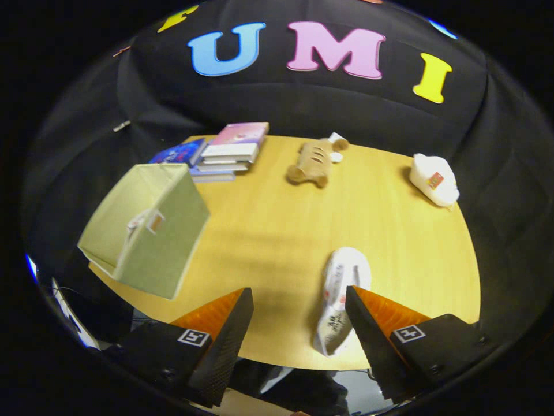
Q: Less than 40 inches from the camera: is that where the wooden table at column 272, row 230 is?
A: yes
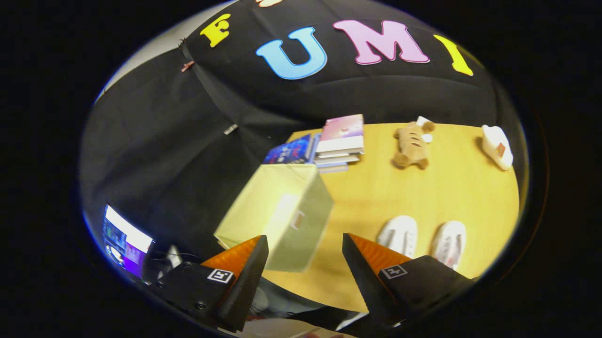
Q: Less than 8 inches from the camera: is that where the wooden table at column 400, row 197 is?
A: no
